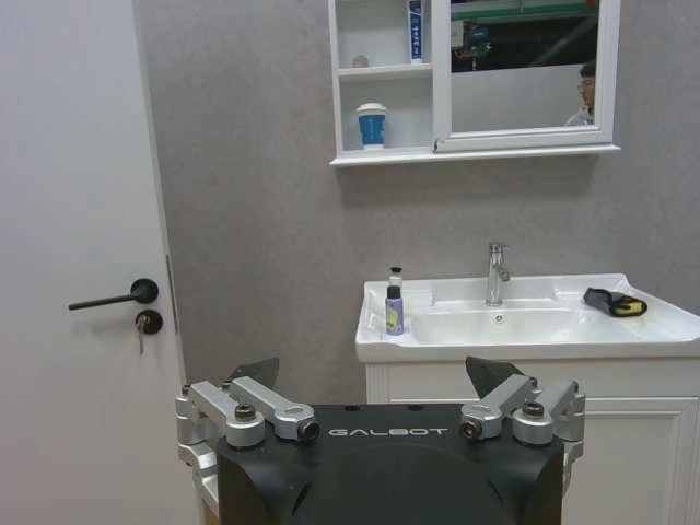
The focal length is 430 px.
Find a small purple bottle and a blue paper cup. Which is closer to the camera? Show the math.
Small purple bottle: at (395, 303), depth ≈ 107.0 cm
Blue paper cup: at (370, 114), depth ≈ 121.9 cm
Depths: 107.0 < 121.9
Answer: small purple bottle
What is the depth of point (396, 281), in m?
1.188
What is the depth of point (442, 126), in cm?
118.9
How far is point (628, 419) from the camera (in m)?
0.951
